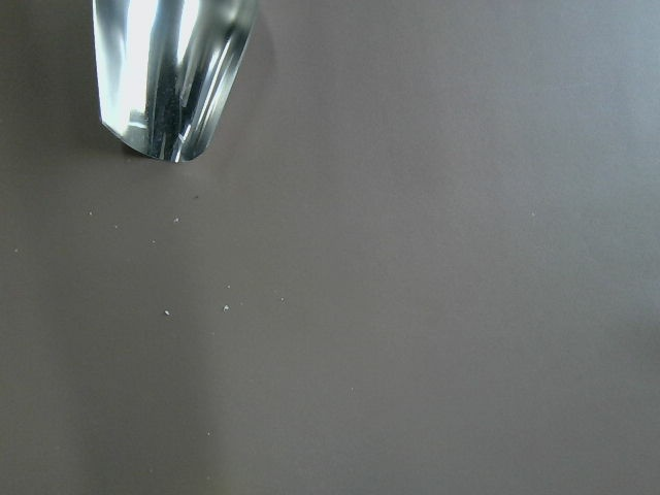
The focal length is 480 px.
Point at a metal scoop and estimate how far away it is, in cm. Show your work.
Pixel: (170, 72)
Edges: (97, 81), (234, 81)
Size in the image = 234 − 97 = 137 px
Real size ≈ 8.2 cm
Distance from the camera = focal length × real size / size in the image = 480 × 8.2 / 137 = 28.7 cm
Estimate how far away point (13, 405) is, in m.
0.32
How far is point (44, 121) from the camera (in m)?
0.31
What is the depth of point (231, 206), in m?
0.32
